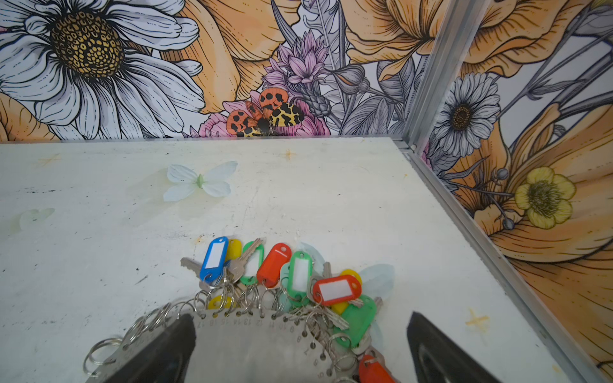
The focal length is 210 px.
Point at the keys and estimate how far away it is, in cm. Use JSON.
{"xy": [300, 273], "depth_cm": 20.7}
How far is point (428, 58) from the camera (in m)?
0.375
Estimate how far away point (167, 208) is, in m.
0.274
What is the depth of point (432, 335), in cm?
7.3
